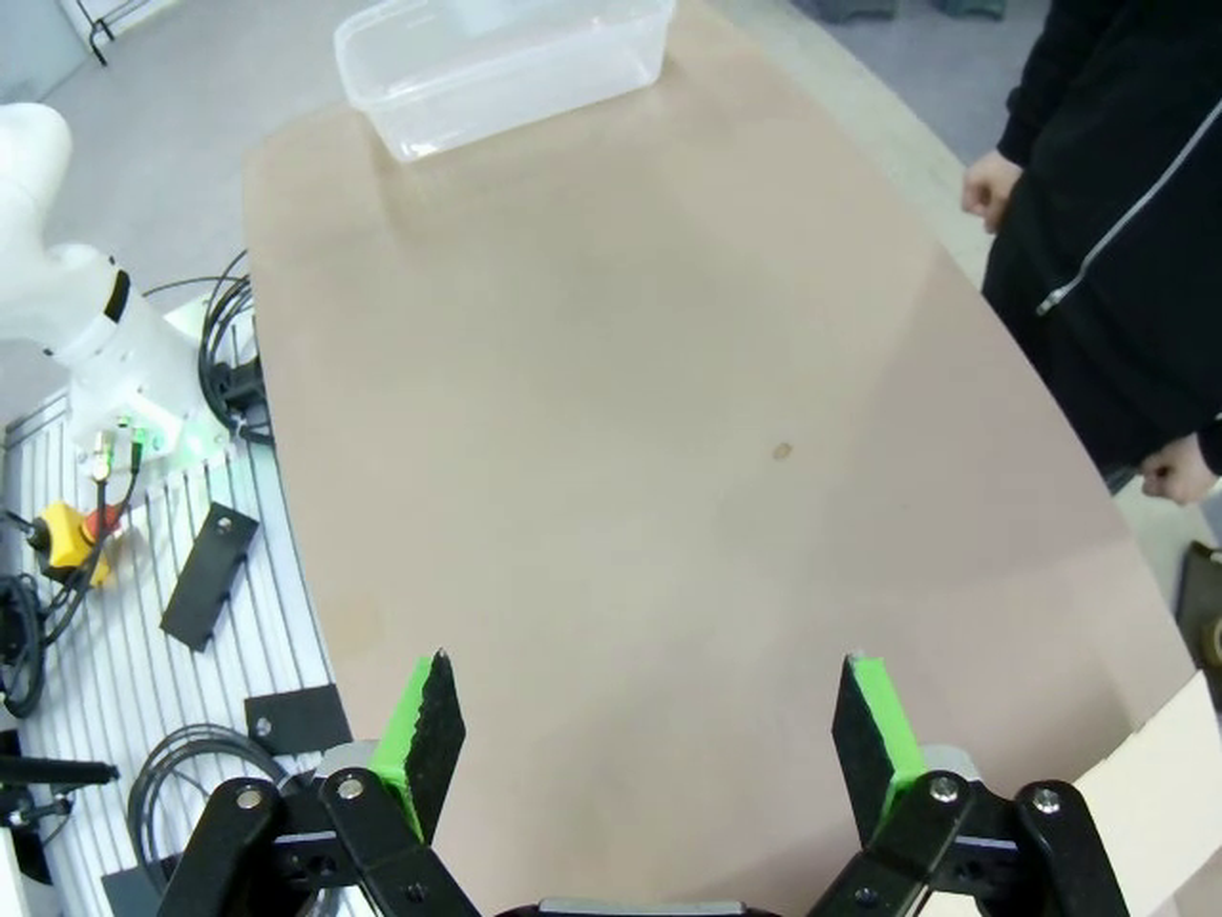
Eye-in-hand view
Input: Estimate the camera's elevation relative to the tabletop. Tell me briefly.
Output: The lens's height over the tabletop is 457mm.
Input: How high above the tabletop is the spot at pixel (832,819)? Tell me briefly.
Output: The spot at pixel (832,819) is 0mm above the tabletop.
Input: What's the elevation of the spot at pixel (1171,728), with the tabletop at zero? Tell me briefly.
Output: The spot at pixel (1171,728) is 121mm above the tabletop.
